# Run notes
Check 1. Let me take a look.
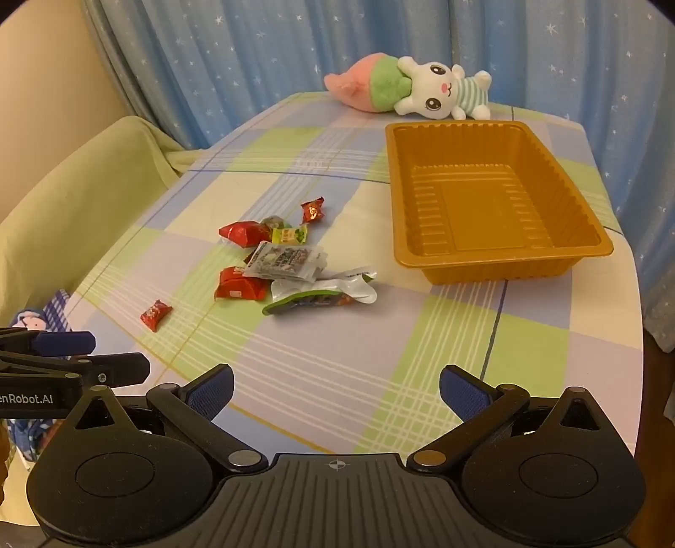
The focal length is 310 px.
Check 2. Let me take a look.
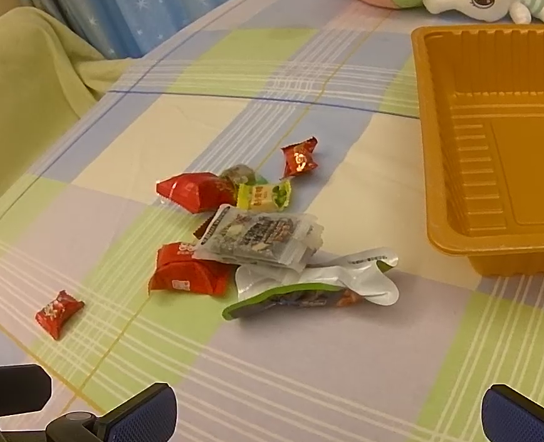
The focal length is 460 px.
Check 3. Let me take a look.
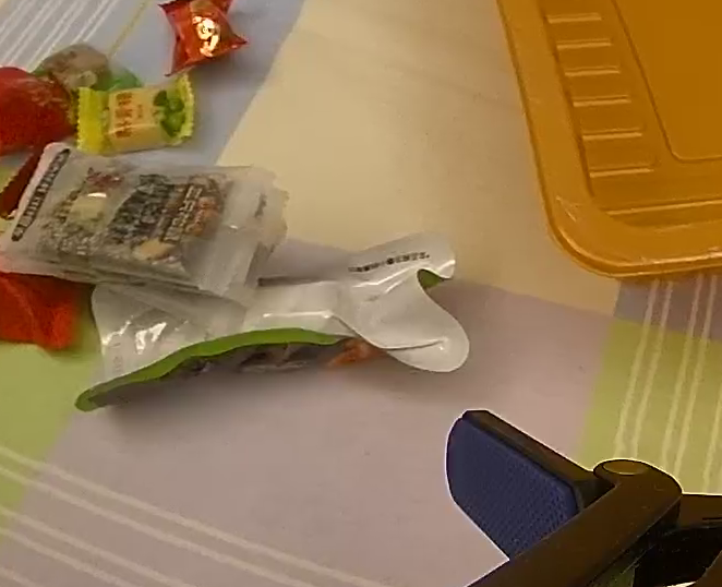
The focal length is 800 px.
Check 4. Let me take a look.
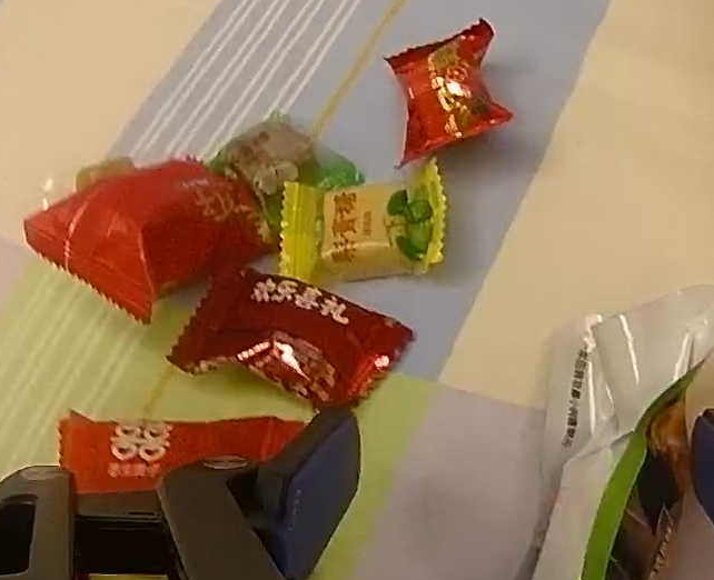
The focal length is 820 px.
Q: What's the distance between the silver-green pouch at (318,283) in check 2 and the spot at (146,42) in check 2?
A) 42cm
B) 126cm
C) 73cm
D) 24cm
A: B
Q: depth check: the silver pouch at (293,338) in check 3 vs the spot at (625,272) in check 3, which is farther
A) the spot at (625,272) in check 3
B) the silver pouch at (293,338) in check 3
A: B
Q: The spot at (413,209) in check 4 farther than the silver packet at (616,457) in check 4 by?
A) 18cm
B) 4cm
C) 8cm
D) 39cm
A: C
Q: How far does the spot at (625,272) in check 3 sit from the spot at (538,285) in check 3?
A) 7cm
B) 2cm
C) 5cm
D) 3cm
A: A
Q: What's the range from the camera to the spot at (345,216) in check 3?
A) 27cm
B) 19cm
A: A
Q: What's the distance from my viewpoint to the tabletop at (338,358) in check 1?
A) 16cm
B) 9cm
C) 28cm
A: C
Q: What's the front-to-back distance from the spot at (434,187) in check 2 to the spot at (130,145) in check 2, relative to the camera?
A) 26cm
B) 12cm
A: A
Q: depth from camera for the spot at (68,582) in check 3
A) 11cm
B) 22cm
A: B
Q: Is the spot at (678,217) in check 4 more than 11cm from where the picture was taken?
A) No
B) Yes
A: B
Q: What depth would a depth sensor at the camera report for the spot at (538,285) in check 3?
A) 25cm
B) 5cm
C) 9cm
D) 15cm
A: A
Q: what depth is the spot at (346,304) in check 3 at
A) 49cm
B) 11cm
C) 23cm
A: C
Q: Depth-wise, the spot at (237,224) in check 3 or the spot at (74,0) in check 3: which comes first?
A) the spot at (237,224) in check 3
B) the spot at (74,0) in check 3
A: A
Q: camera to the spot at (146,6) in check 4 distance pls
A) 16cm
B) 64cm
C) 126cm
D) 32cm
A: D
